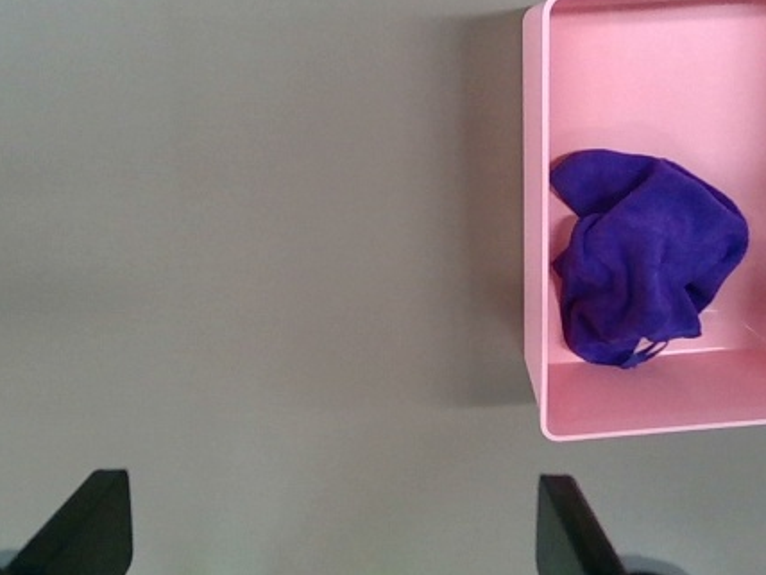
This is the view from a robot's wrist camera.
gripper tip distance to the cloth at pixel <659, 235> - 17.3 inches
